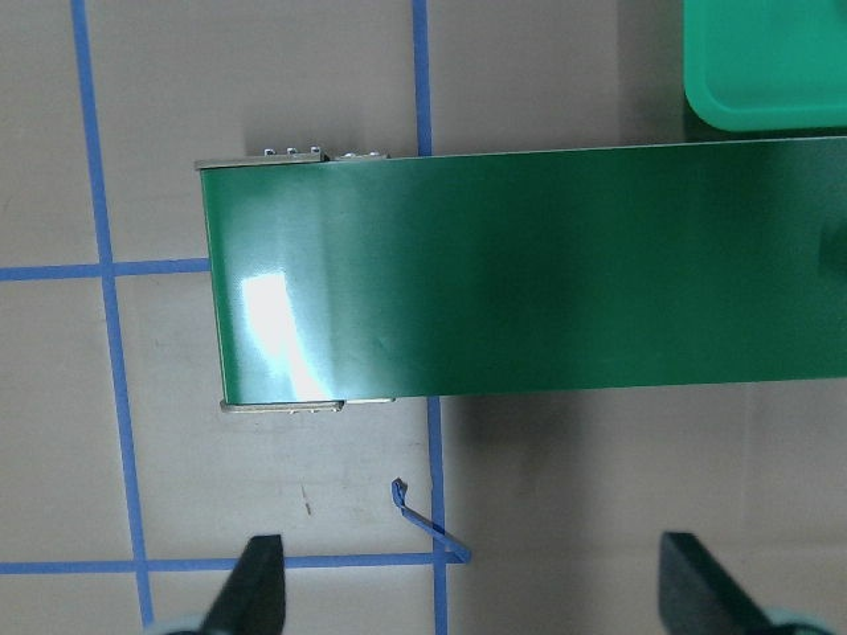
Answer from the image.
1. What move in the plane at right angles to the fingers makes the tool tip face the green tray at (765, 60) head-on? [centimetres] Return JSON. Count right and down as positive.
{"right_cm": 22.4, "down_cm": -21.0}
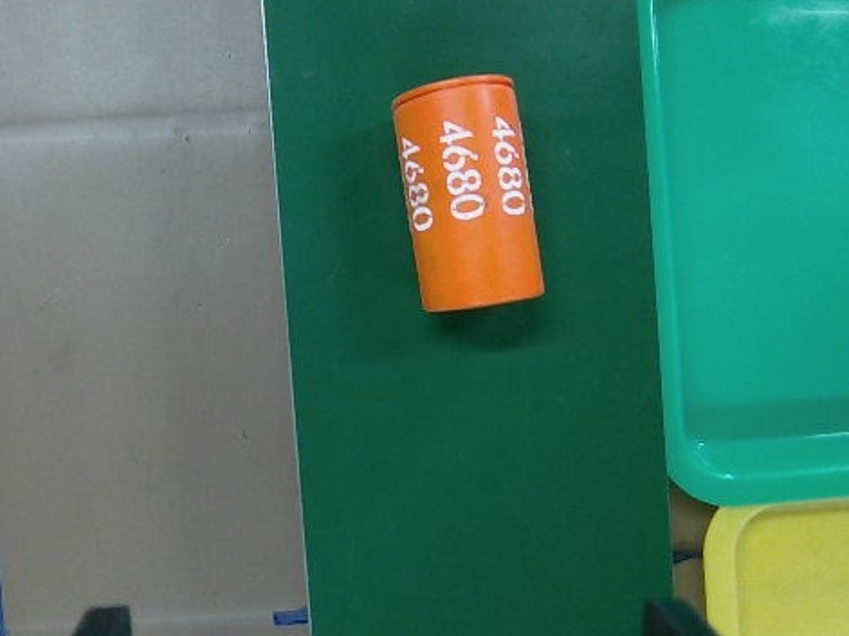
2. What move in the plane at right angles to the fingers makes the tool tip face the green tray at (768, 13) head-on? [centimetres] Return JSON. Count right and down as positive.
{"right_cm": 20.2, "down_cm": -18.3}
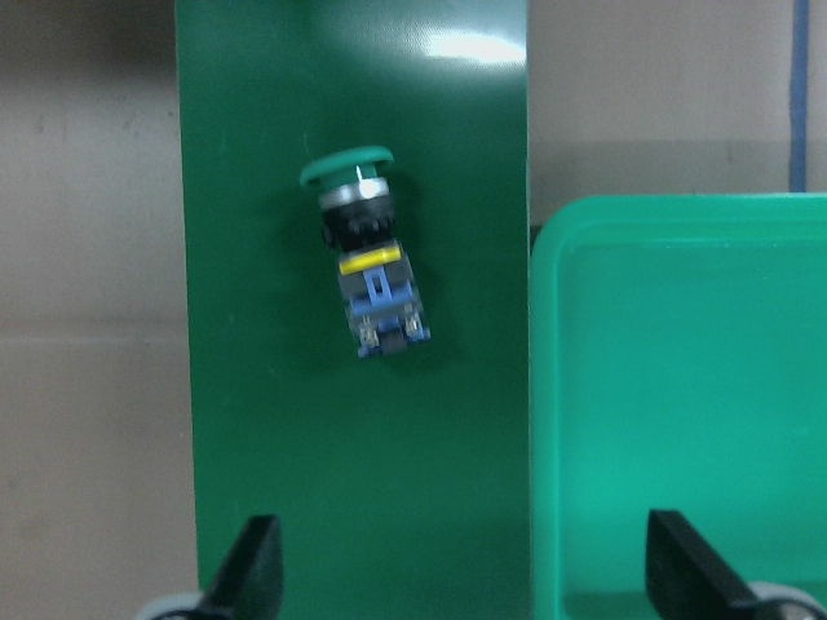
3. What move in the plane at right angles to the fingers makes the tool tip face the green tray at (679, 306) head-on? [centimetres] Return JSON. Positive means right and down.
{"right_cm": 13.7, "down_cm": -4.3}
